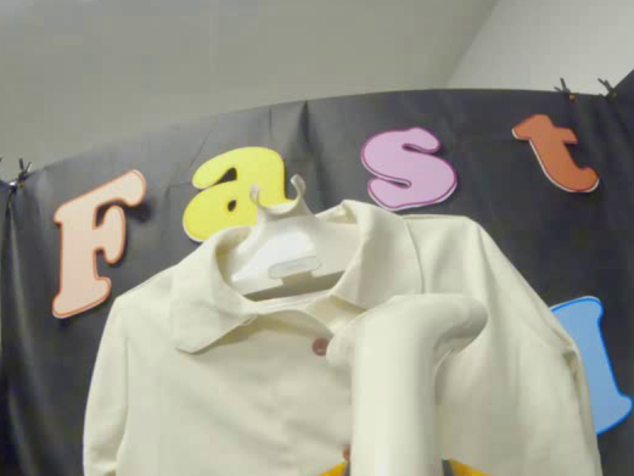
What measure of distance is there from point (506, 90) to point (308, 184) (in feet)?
2.271

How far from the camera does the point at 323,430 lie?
25.8cm

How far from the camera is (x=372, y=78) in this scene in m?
2.313

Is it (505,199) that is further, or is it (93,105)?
(93,105)

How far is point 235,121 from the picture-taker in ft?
3.171

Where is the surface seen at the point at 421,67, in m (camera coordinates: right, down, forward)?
(0.592, -1.272, 2.279)

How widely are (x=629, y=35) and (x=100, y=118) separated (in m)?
2.524

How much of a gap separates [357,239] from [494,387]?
192mm

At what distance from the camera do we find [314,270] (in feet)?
1.116

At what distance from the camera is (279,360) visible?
0.294 metres

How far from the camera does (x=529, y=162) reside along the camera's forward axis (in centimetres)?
83.6

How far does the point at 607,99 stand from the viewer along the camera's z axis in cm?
99.3

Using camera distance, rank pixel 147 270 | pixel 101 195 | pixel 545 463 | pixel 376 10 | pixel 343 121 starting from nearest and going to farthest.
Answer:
pixel 545 463, pixel 147 270, pixel 101 195, pixel 343 121, pixel 376 10

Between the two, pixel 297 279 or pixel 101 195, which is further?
pixel 101 195

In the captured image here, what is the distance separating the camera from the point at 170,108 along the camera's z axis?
83.83 inches

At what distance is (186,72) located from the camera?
6.346 ft

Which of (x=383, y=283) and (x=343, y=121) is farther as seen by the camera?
(x=343, y=121)

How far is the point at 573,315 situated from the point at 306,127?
0.753 meters

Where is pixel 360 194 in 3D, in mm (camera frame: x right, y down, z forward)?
(87, -104, 812)

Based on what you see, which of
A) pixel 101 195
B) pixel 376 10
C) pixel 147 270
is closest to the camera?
pixel 147 270

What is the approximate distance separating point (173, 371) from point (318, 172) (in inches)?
24.95

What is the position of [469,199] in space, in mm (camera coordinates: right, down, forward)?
(313, -100, 790)

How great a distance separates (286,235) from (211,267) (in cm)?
8.0
